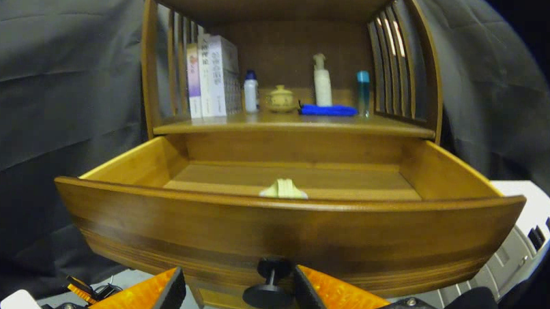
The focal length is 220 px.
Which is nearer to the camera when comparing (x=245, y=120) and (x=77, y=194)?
(x=77, y=194)

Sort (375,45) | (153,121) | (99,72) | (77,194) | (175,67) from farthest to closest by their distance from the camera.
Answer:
(99,72)
(375,45)
(175,67)
(153,121)
(77,194)

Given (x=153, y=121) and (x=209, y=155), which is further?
(x=209, y=155)

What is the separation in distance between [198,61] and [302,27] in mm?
365

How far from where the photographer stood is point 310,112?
1.765ft

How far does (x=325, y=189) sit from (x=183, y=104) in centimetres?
40.5

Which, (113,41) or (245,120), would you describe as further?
(113,41)

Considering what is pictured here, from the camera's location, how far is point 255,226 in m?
0.141

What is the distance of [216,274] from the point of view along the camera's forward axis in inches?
6.58

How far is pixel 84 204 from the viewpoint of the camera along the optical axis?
16.7 cm

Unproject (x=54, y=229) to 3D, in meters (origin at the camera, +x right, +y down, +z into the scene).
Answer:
(-0.915, 0.340, 0.538)

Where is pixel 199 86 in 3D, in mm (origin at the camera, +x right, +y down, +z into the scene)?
(-186, -205, 532)

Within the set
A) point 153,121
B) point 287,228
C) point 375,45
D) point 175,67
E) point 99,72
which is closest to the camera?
point 287,228

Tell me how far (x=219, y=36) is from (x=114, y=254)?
57.2 centimetres

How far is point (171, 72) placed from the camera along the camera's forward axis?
1.472ft

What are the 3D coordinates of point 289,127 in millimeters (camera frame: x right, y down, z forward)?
(25, -52, 366)

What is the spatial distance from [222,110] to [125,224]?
434 millimetres

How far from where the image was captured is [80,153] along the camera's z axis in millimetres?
668

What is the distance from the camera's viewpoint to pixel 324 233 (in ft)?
0.443

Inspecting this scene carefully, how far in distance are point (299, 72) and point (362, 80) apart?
201 mm

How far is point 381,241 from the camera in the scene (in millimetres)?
133

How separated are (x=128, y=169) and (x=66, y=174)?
0.684 metres

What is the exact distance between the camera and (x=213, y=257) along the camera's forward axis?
0.520ft
